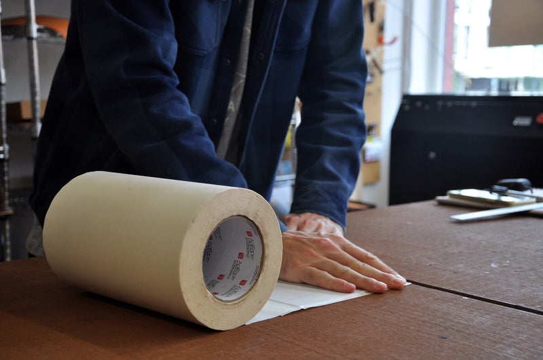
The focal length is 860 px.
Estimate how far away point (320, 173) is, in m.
1.10
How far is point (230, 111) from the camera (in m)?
1.11
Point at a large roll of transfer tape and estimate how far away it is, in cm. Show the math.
Position in the image: (165, 245)
Endpoints: (45, 220), (279, 267)
Size in pixels = √((279 − 45)² + (267 − 220)²) = 239 px
Physical size ≈ 20.7 cm
Distance = focal length × physical size / size in pixels = 860 × 20.7 / 239 = 74.5 cm
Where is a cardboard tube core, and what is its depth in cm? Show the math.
Position in the image: (232, 258)
Endpoints: (222, 300), (241, 216)
Size in pixels = √((241 − 222)² + (300 − 216)²) = 86 px
Physical size ≈ 7.8 cm
Distance = focal length × physical size / size in pixels = 860 × 7.8 / 86 = 78.0 cm
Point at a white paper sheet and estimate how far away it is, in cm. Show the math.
Position in the image: (299, 299)
Endpoints: (246, 323), (370, 292)
Size in pixels = √((370 − 246)² + (323 − 292)²) = 128 px
Physical size ≈ 12.0 cm
Distance = focal length × physical size / size in pixels = 860 × 12.0 / 128 = 80.6 cm
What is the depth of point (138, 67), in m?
0.90
